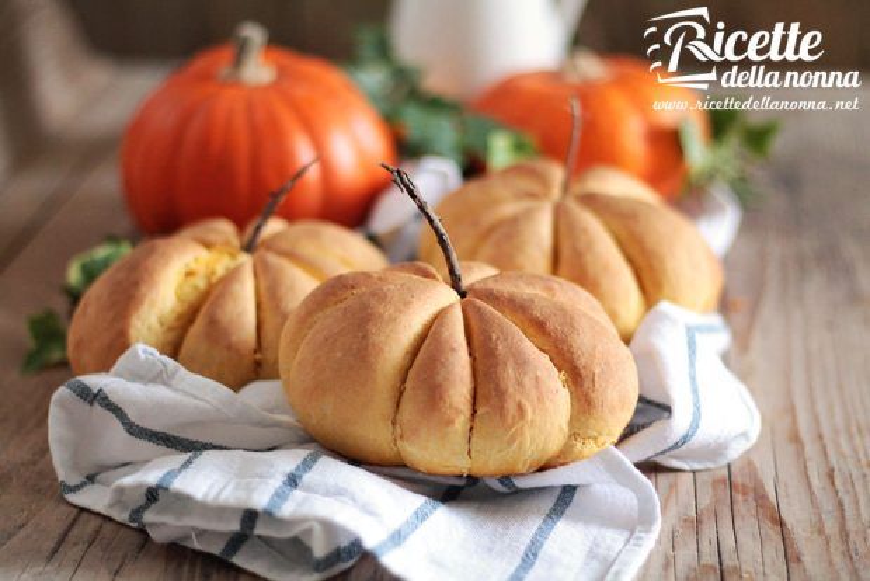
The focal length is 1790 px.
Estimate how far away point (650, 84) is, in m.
0.842
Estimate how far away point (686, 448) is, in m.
0.623
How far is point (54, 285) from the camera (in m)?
0.767
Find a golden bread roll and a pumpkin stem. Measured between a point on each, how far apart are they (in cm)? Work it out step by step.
Golden bread roll: at (456, 369), depth ≈ 58.2 cm
Pumpkin stem: at (432, 222), depth ≈ 60.5 cm
Difference across the image ≈ 4.9 cm
Depth difference = 60.5 - 58.2 = 2.3 cm
Total distance = √(difference across the image² + depth difference²) = √(4.9² + 2.3²) = 5.4 cm
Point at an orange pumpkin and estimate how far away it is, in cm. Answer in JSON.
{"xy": [254, 138], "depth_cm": 77.3}
